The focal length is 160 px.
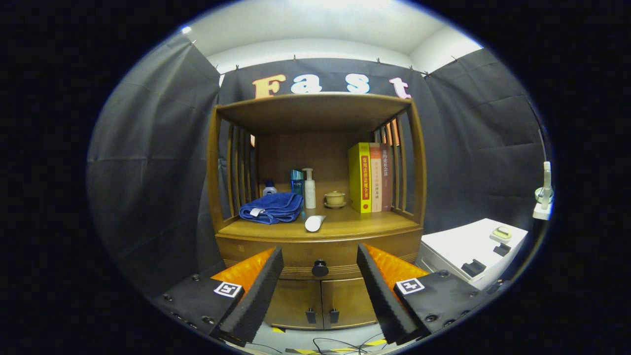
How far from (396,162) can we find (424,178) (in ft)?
0.58

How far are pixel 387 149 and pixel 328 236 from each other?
0.42 metres

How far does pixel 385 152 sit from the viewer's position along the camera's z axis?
0.55 meters

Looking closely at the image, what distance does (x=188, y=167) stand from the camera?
0.70 meters

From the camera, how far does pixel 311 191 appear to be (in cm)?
68.5

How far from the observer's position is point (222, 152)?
1005 millimetres

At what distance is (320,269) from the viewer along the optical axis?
12.79 inches

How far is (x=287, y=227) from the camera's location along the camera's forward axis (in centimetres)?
43.3

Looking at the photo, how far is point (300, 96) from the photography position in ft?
1.18

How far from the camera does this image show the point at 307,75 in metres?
1.06

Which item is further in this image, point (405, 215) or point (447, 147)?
point (447, 147)

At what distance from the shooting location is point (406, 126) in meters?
0.95

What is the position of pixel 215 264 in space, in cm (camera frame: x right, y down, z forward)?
(-70.7, 63.0, 79.6)

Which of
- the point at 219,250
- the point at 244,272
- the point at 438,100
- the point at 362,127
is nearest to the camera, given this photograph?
the point at 244,272

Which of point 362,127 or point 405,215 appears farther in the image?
point 362,127

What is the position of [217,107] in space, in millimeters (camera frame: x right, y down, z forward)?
(-298, -257, 353)

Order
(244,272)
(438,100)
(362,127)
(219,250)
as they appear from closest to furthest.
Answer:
(244,272) < (219,250) < (362,127) < (438,100)

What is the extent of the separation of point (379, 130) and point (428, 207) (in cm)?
87.3

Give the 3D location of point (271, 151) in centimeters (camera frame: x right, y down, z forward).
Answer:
(-22.5, -17.7, 72.2)

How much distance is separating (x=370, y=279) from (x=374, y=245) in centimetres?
30.4

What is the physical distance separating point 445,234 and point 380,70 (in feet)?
5.26

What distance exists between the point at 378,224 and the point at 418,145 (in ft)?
0.90

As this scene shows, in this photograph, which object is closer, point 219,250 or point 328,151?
point 219,250
